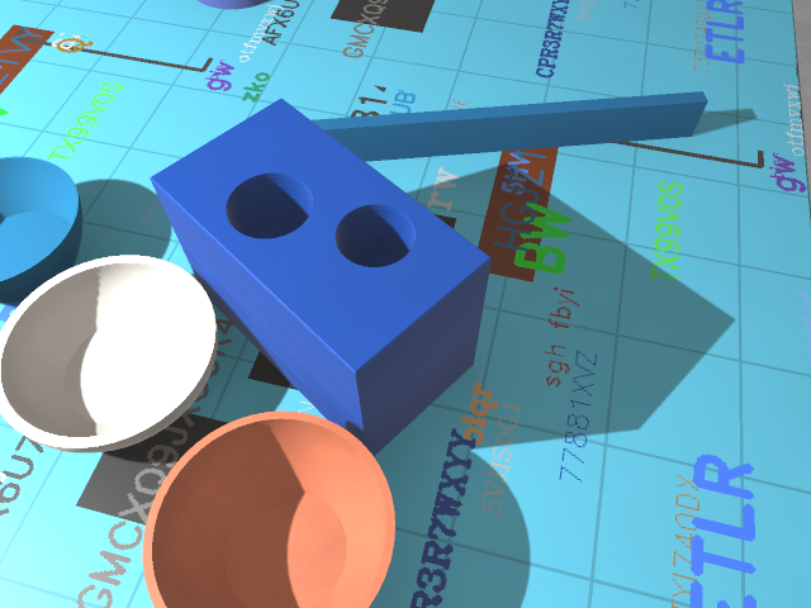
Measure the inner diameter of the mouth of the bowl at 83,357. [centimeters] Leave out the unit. 8
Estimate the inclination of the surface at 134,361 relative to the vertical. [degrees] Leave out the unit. 90
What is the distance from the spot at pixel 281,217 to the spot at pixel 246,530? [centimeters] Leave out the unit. 12
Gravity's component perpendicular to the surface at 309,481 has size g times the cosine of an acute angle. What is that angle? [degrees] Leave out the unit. 53
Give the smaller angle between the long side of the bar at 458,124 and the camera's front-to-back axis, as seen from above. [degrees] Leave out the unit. 85
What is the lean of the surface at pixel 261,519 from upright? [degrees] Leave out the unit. 90
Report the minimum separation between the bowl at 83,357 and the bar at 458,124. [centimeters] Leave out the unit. 8
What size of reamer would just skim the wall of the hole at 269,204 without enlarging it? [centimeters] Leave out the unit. 3
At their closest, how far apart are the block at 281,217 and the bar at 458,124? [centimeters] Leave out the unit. 4
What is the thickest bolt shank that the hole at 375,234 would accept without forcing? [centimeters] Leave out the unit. 3
